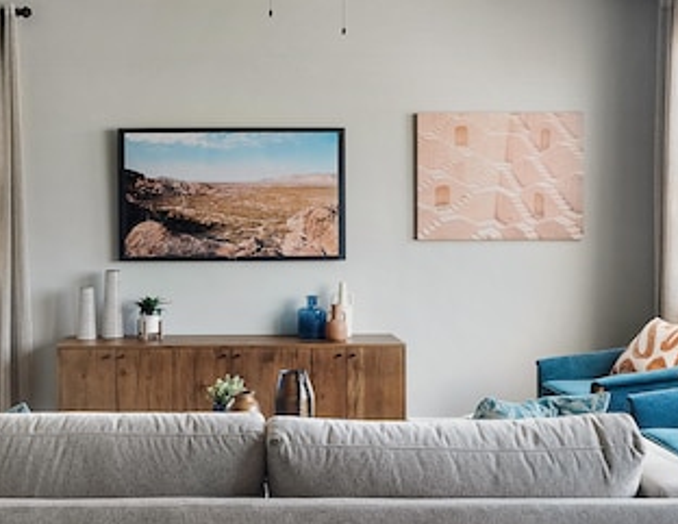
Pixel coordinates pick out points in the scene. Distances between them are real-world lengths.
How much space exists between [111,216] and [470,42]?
7.98 feet

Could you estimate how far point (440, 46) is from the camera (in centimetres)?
613

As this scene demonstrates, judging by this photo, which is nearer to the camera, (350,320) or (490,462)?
(490,462)

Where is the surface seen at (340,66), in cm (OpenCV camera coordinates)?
(0, -119, 606)

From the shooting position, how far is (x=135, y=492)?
2240 mm

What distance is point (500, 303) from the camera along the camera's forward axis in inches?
246

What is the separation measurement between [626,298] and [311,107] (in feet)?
7.50

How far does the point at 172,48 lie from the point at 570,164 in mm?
2537

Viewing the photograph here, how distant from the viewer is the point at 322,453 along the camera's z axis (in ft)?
7.54

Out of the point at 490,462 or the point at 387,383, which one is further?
the point at 387,383

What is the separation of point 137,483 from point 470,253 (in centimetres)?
420

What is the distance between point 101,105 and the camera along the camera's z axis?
5874 millimetres

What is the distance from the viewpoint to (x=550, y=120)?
20.5 ft

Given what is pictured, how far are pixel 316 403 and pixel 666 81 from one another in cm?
273

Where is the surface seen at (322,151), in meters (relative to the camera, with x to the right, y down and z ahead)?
(-0.11, -0.67, 6.02)

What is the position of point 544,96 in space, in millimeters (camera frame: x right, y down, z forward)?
(1237, -1009, 6244)

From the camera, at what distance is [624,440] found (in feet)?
7.89

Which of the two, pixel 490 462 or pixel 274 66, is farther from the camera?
pixel 274 66

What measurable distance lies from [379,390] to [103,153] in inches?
86.0

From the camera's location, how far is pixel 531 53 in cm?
623

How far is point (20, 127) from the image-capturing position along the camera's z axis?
566 cm
